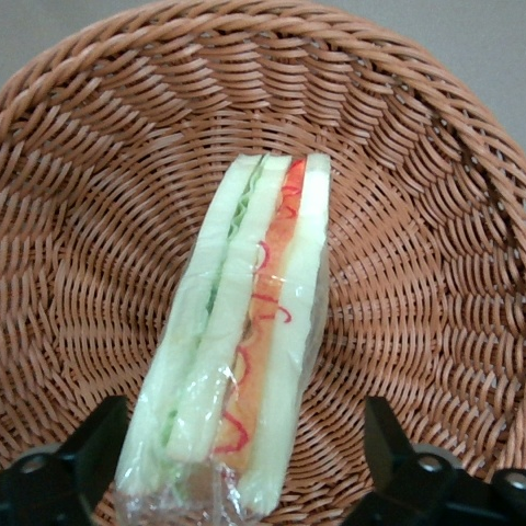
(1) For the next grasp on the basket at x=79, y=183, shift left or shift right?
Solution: Left
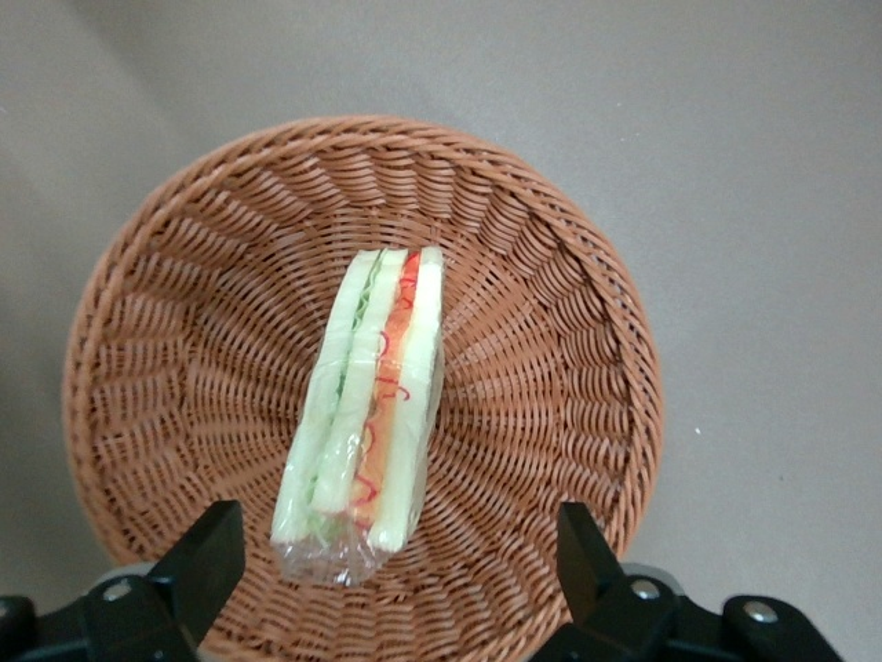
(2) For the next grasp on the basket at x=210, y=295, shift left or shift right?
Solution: Left
